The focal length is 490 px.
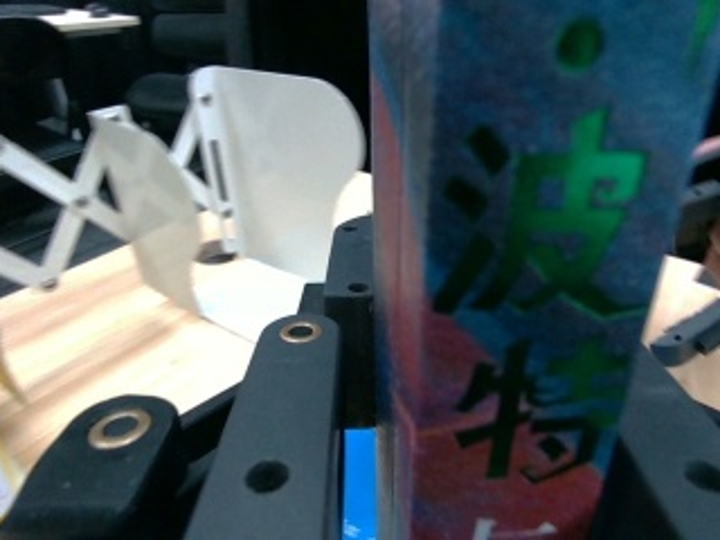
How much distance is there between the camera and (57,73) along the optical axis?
145.9cm

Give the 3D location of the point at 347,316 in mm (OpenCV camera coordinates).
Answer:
(-2, 8, 88)

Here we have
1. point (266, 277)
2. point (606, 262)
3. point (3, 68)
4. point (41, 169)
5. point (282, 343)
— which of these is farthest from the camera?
point (3, 68)

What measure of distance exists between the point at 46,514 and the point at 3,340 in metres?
0.398

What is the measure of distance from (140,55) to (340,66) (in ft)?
3.921

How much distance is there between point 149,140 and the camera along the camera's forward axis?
30.5cm

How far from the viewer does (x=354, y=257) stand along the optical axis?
10.2 cm

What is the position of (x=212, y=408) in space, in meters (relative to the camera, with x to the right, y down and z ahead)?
(-0.022, 0.021, 0.074)

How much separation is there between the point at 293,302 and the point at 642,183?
1.227 feet

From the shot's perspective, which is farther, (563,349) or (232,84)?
(232,84)

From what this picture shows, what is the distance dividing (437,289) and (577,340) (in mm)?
15

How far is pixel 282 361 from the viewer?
71mm

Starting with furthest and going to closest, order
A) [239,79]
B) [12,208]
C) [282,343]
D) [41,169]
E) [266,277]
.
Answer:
[12,208] > [266,277] > [239,79] > [41,169] > [282,343]

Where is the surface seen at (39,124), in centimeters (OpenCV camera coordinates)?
(-109.4, -49.7, 171.8)

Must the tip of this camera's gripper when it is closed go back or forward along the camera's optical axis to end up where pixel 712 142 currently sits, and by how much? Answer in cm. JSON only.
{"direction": "forward", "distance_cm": 14.3}

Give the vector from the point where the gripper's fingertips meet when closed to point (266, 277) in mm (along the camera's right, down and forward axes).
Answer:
(-97, 5, 323)

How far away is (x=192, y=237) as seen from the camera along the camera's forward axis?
0.321 metres

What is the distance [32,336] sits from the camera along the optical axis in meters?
0.375

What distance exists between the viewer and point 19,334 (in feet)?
1.237

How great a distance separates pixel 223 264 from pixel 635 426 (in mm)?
429

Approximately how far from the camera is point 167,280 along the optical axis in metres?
0.366

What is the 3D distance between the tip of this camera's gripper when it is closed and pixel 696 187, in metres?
0.226

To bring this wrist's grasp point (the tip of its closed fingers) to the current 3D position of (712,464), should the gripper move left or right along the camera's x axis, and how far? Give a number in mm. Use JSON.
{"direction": "right", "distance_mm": 23}

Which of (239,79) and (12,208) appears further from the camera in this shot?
(12,208)

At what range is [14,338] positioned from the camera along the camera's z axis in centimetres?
37.2

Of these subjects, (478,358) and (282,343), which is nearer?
(478,358)

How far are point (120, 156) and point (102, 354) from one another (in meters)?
0.140
